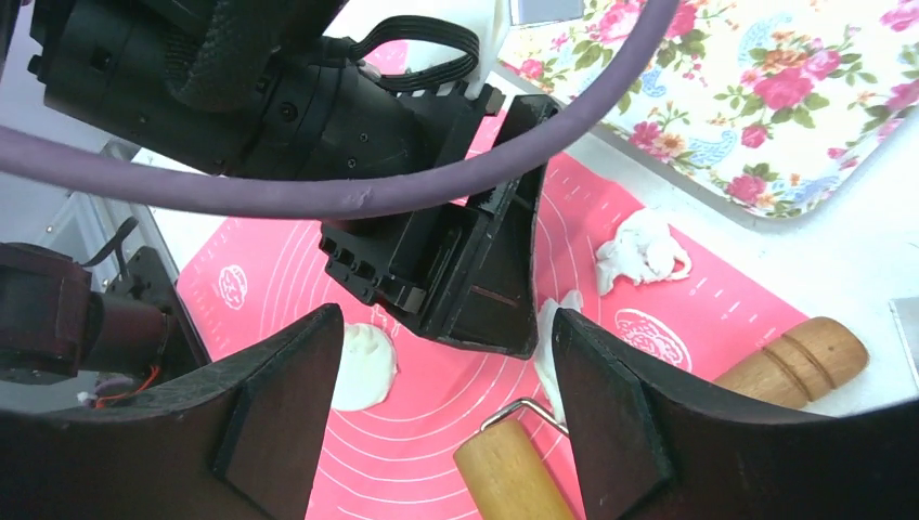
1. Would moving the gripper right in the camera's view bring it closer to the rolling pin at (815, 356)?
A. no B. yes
B
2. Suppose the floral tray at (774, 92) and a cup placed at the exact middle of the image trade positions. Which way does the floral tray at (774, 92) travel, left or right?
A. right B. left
B
